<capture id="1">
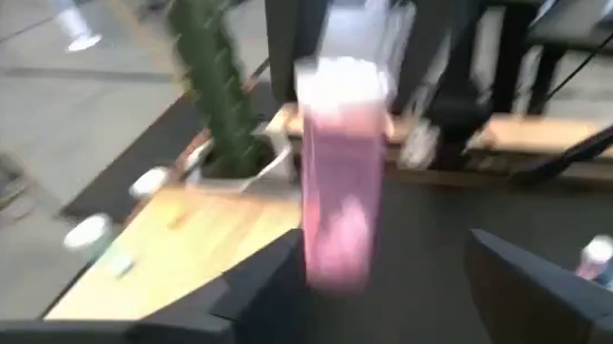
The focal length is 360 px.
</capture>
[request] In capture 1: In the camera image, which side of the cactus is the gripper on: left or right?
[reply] right
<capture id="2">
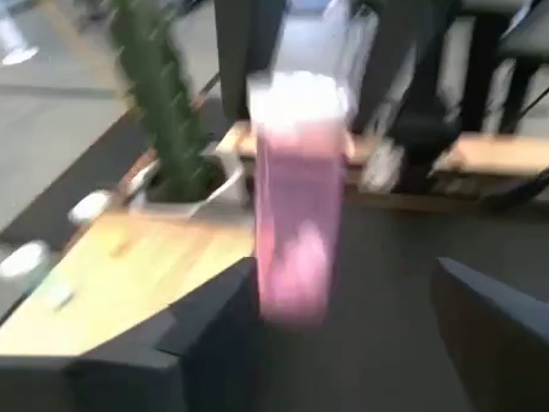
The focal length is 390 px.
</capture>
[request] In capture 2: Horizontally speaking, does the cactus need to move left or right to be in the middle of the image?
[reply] right
